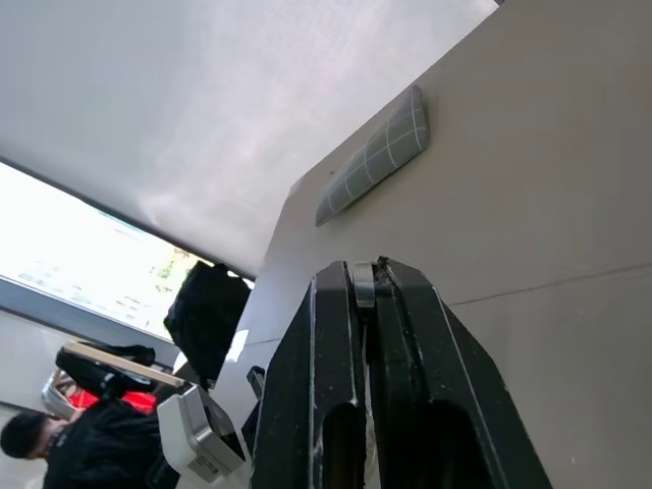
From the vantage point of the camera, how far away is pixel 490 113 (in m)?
0.397

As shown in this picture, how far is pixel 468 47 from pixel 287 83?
0.493m

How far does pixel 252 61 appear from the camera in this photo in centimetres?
88.1

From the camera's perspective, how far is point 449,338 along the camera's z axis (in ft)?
0.215

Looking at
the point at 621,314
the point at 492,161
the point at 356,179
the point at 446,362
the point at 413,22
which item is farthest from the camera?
the point at 413,22

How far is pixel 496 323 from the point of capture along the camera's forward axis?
274 millimetres

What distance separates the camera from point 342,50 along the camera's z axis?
81.2 centimetres

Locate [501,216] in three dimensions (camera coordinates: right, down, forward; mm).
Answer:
(144, -23, 319)

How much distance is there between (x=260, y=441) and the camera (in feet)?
0.182

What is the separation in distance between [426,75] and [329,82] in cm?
35.9

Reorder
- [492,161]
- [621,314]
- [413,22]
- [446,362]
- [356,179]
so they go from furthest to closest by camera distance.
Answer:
[413,22] → [356,179] → [492,161] → [621,314] → [446,362]

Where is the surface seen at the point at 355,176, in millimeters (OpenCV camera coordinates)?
(46, -93, 546)

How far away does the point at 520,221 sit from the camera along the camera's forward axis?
0.982ft

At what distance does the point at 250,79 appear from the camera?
919 millimetres

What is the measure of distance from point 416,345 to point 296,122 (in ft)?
3.205

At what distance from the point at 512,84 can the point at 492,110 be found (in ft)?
0.098

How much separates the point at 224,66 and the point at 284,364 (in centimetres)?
96.3

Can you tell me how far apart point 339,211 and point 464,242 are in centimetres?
27.0

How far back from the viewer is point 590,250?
0.240m

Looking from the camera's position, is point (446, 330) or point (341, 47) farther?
point (341, 47)

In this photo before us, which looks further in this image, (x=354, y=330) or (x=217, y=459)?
(x=217, y=459)

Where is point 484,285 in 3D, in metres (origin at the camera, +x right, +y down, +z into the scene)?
(0.122, 0.030, 0.300)

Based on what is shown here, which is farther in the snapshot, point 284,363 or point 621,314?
point 621,314
